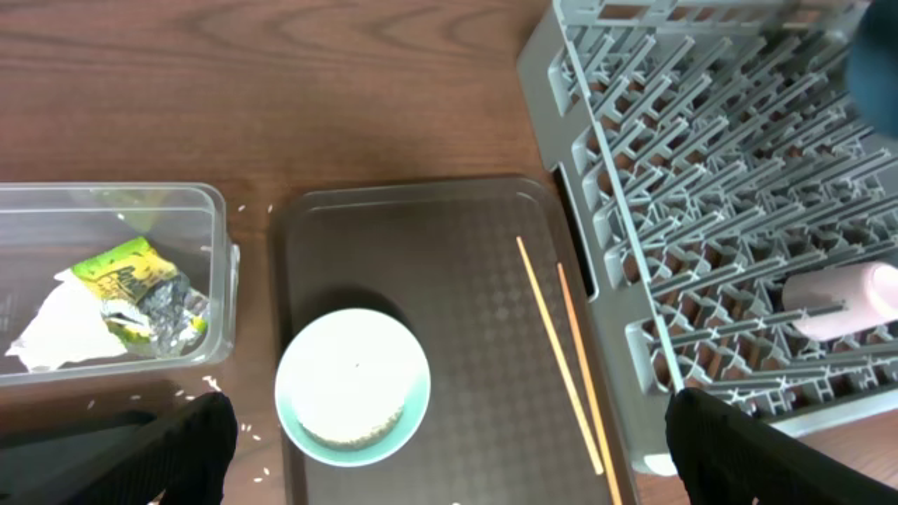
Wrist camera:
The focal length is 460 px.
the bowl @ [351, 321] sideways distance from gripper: Left 8cm
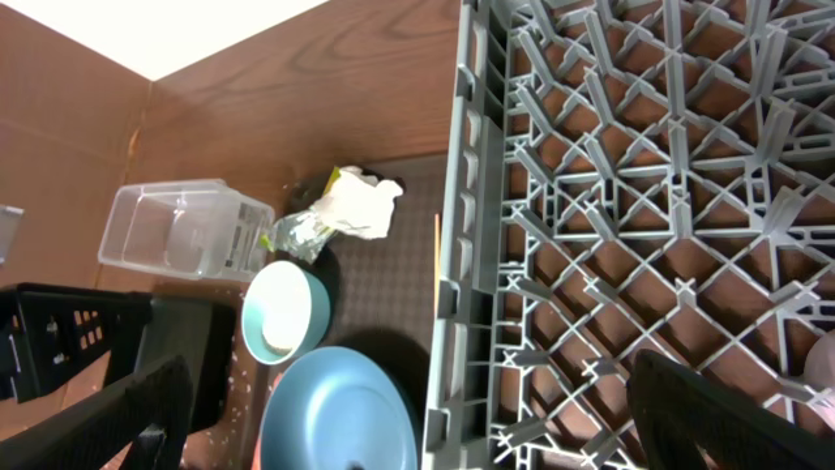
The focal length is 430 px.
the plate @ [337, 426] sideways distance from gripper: Left 9cm
